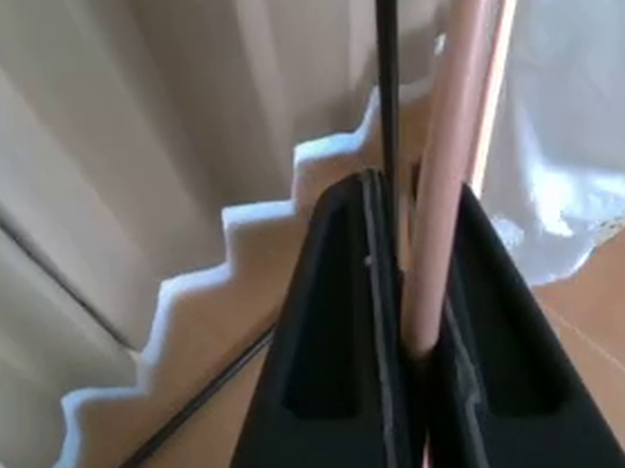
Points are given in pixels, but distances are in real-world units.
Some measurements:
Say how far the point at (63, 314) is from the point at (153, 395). approximately 0.31 m
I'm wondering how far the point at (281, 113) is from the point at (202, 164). approximately 0.16 m
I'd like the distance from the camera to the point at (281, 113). approximately 1.24 m
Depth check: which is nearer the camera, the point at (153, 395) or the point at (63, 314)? the point at (63, 314)
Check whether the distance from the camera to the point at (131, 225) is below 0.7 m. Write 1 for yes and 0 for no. 0
